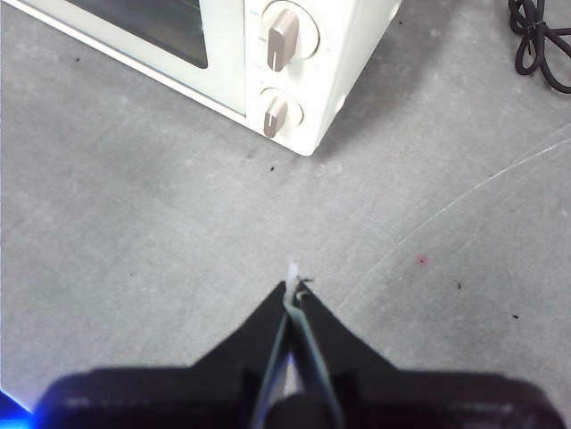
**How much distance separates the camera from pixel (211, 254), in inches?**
13.2 in

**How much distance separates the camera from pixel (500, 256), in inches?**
14.5 in

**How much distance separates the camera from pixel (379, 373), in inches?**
2.3 in

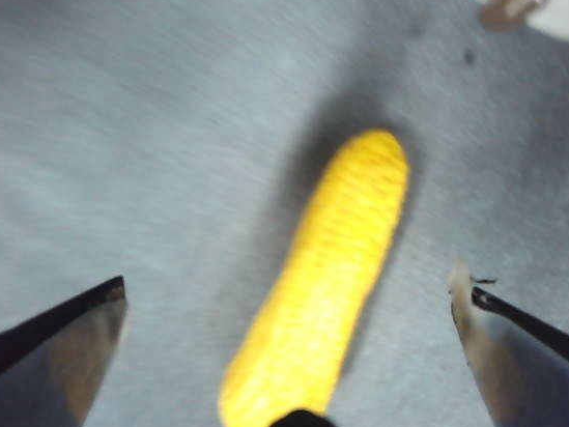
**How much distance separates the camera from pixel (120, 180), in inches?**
8.4 in

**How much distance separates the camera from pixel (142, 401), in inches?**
8.9 in

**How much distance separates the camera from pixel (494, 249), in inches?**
7.8 in

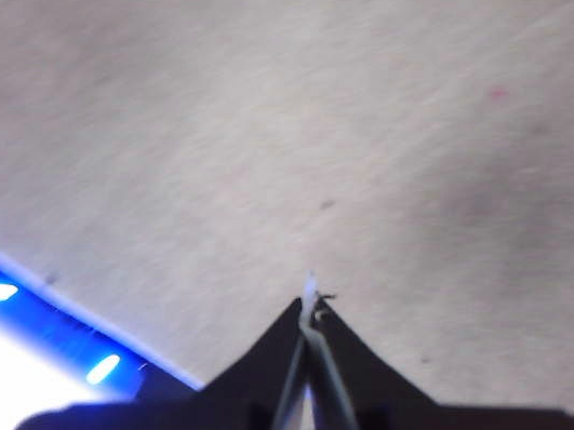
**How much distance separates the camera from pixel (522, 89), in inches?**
12.3 in

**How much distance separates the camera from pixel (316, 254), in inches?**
11.6 in

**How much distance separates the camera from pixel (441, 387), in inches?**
11.7 in

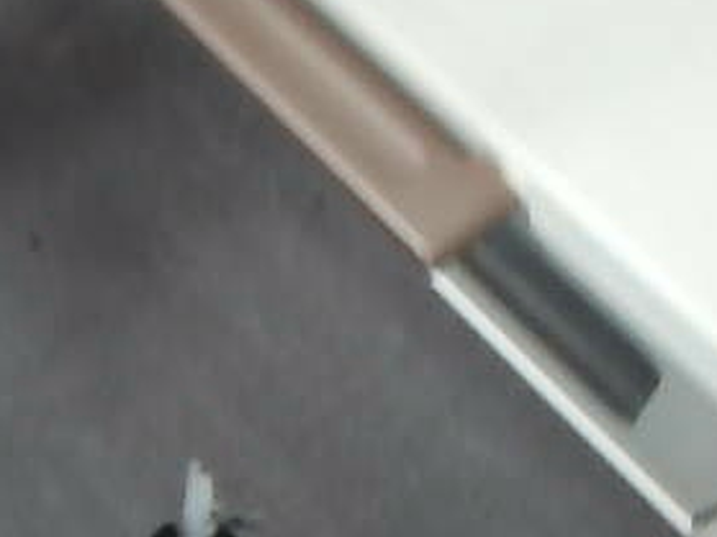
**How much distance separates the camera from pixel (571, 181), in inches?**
9.7 in

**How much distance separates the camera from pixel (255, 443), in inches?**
17.2 in

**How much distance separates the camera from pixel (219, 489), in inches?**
17.1 in

